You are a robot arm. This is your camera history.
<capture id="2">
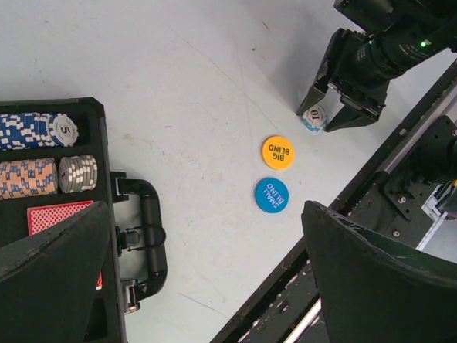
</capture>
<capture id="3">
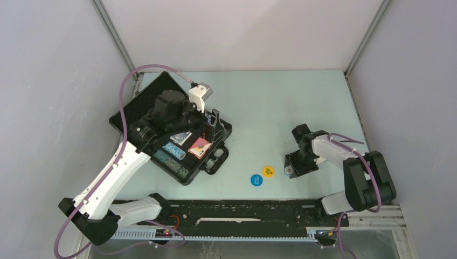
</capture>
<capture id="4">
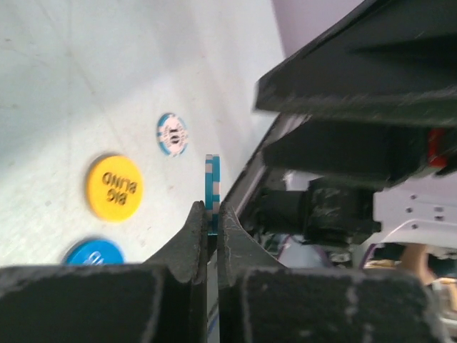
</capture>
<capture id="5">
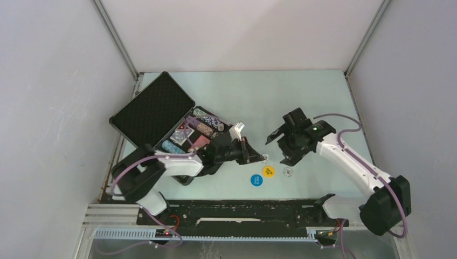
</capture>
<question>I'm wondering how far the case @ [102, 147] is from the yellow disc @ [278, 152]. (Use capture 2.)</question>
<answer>My estimate is 247 mm.</answer>
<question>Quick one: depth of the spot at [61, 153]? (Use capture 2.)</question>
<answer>I'd estimate 355 mm.</answer>
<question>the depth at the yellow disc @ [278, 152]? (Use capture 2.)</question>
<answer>Somewhere near 489 mm.</answer>
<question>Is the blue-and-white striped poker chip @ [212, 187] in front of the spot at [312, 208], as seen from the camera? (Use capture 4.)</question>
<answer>yes</answer>
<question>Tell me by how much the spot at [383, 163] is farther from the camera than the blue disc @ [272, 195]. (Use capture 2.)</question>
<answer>Depth difference is 79 mm.</answer>
